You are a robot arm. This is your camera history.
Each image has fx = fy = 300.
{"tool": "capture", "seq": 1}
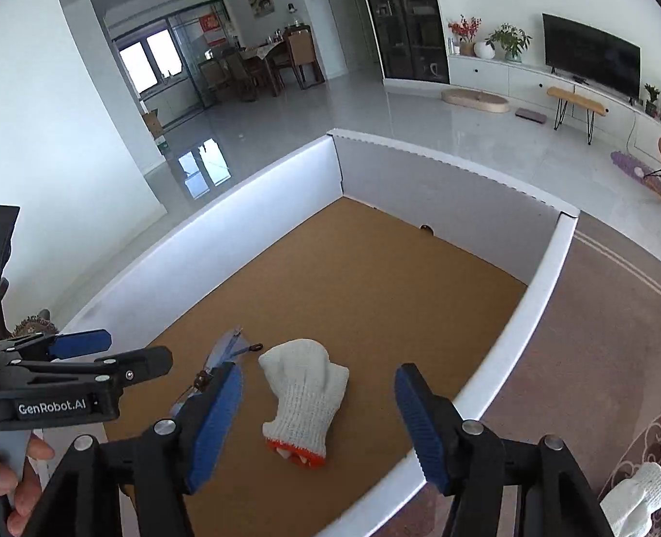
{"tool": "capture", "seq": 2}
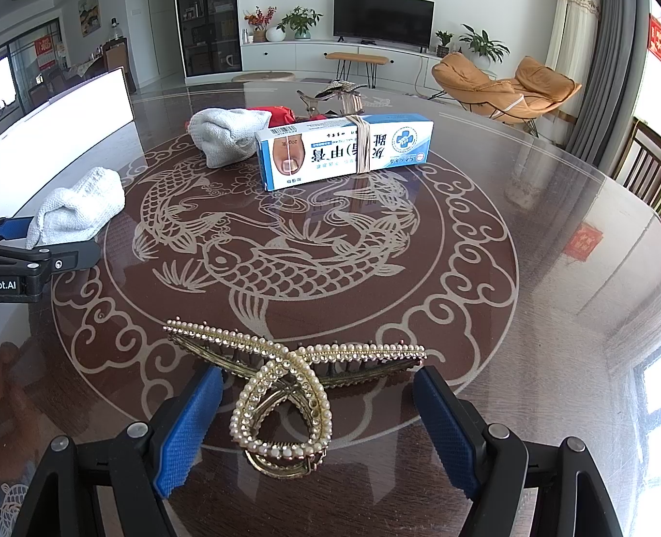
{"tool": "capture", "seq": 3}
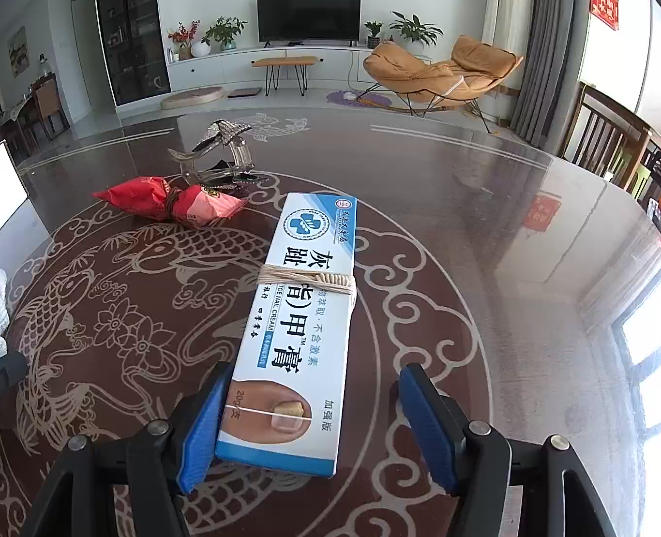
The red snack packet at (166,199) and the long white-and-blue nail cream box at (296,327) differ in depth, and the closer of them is the long white-and-blue nail cream box.
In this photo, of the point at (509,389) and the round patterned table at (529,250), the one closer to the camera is the point at (509,389).
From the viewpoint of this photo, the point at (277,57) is 198.3 centimetres away.
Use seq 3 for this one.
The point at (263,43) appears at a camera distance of 206.1 centimetres.
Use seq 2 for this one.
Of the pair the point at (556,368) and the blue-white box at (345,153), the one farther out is the blue-white box at (345,153).
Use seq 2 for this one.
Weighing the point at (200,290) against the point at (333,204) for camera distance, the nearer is the point at (200,290).
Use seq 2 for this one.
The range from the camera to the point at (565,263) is 17.7 centimetres.
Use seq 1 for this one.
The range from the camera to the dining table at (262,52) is 294.7 centimetres.
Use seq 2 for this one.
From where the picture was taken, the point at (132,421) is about 9.6 centimetres away.
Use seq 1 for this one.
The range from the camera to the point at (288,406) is 19.1 centimetres.
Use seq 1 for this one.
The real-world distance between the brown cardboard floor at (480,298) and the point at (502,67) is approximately 262.9 centimetres.
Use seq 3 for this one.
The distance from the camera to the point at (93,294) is 14.3 centimetres.
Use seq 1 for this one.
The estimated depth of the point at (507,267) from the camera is 26.0 centimetres.
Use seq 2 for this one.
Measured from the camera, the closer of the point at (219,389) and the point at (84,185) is the point at (219,389).
